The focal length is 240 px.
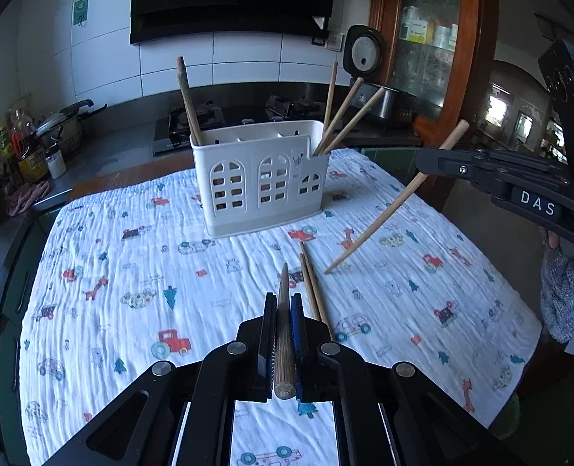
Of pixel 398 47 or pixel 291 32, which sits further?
pixel 398 47

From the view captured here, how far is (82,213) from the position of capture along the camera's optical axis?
1.219 ft

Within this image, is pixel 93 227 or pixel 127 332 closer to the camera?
pixel 127 332

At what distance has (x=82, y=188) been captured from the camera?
0.450 meters

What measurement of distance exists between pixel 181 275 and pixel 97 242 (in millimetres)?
192

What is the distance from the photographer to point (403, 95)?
0.871m

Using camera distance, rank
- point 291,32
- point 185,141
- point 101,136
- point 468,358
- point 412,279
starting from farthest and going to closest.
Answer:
point 291,32 > point 101,136 > point 185,141 > point 412,279 > point 468,358

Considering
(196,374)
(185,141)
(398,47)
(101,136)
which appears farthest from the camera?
(398,47)

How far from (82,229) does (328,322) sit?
0.454 m

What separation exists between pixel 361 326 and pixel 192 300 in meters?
0.200

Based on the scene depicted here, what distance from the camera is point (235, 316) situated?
25.7 centimetres

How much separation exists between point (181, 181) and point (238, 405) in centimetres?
43.0

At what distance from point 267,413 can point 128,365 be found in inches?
6.13

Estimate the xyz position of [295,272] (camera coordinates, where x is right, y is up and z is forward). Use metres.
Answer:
(0.010, -0.050, 0.309)

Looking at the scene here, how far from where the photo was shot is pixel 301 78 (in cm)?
108.9

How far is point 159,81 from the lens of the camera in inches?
31.96

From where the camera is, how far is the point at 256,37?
0.853 meters

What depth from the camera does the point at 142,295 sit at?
0.261 metres

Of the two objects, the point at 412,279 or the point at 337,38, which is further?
the point at 337,38

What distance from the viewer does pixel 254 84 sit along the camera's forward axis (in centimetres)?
100.0

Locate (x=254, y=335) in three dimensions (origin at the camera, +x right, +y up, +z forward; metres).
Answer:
(-0.012, -0.037, 0.083)

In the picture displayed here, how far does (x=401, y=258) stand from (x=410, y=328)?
0.395 feet

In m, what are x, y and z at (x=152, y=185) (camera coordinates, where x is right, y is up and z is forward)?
(-0.285, 0.103, 0.452)
